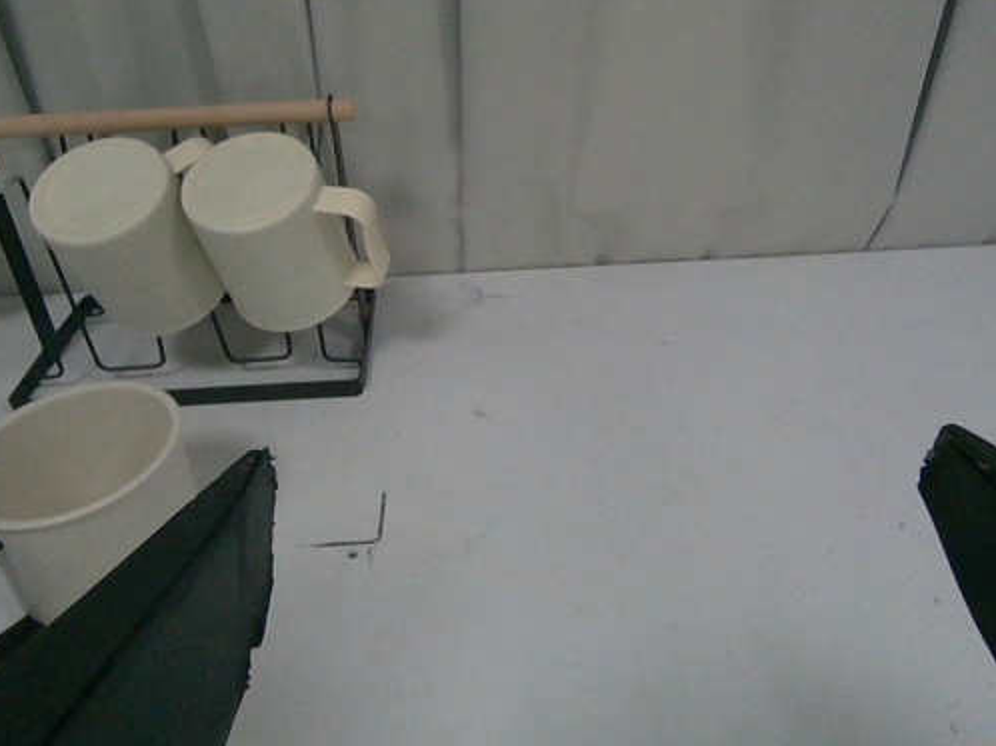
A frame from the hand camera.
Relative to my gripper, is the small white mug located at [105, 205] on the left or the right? To line up with the small white mug located at [105, 205], the gripper must shift left.
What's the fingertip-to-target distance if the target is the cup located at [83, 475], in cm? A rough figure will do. Right now, the cup located at [83, 475] is 37 cm from the gripper tips.
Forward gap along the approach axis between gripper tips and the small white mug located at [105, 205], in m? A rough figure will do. The forward distance from the fingertips along the gripper's axis to the small white mug located at [105, 205] is 0.29 m.
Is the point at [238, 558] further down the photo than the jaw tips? Yes.
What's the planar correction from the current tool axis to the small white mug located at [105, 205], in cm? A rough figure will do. To line the gripper up with the small white mug located at [105, 205] in its own frame, it should move 21 cm left and 10 cm down.
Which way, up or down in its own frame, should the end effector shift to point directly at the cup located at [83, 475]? In the gripper's frame, pointing straight at the cup located at [83, 475] requires the gripper to move down.
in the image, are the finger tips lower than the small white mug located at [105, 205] Yes.
